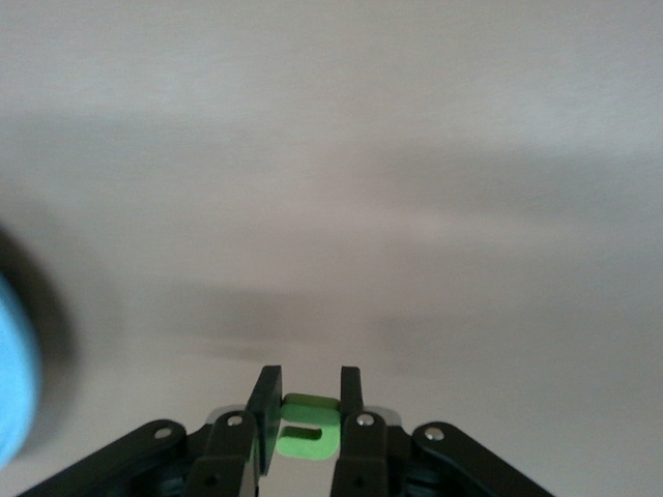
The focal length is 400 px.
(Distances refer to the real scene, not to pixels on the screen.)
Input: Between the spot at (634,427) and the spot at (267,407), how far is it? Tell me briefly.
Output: Estimated: 23.1 centimeters.
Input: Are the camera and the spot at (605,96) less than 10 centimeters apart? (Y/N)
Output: N
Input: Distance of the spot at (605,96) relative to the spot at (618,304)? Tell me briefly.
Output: ~10.9 centimeters
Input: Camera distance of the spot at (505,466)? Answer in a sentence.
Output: The spot at (505,466) sits about 9.7 centimeters away.
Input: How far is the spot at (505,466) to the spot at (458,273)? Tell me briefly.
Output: About 12.9 centimeters, straight-line.
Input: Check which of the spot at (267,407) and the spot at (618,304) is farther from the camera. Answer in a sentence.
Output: The farther one is the spot at (618,304).
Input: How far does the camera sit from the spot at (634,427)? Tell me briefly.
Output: 23.6 centimeters, roughly.
